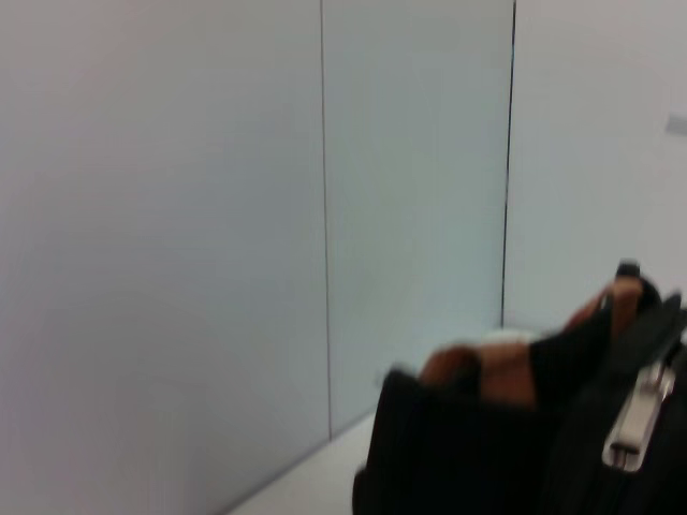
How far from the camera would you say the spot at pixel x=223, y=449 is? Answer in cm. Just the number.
50.3

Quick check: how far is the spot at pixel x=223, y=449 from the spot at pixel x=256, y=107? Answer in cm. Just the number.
26.0

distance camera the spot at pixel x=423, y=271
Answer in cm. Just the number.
71.0

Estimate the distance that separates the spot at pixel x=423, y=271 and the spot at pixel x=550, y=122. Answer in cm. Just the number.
27.5

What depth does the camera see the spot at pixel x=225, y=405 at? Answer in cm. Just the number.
49.8

